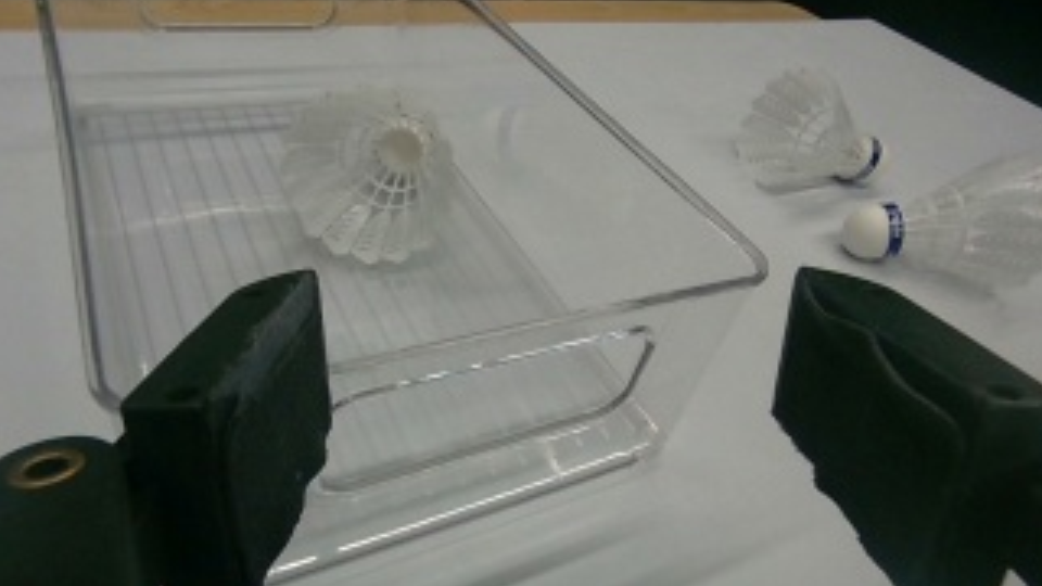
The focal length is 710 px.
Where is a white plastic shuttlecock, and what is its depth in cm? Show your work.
Position in the image: (805, 144)
Endpoints: (766, 93), (834, 181)
Apparent size = sqrt((834 - 766)^2 + (181 - 93)^2) = 111 px
True size ≈ 6.1 cm
Depth = focal length * true size / apparent size = 710 * 6.1 / 111 = 39.0 cm
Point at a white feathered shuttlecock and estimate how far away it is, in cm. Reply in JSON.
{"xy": [350, 206], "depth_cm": 28.8}
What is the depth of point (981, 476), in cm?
7.1
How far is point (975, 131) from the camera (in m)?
0.513
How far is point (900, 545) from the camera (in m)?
0.080
